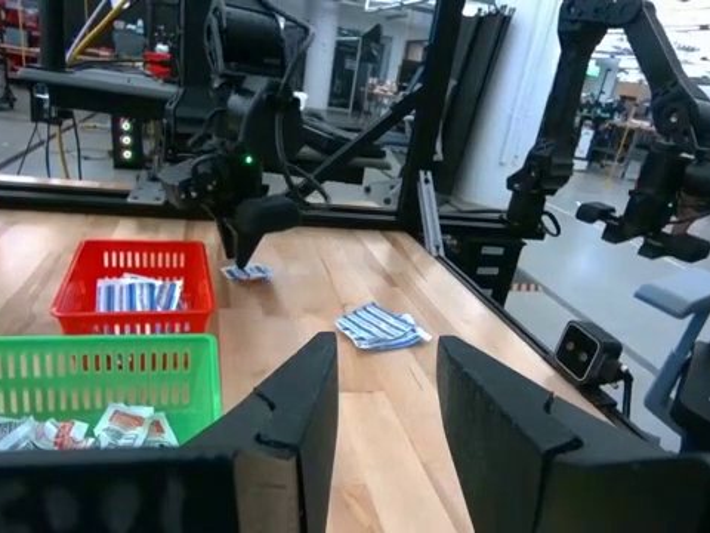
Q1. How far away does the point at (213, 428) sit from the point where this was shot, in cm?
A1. 6

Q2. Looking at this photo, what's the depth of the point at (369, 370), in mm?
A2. 425

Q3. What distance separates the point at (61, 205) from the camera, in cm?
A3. 65

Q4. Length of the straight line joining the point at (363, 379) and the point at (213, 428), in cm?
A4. 36

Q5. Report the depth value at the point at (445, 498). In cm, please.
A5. 30

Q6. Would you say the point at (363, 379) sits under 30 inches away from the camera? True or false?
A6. True

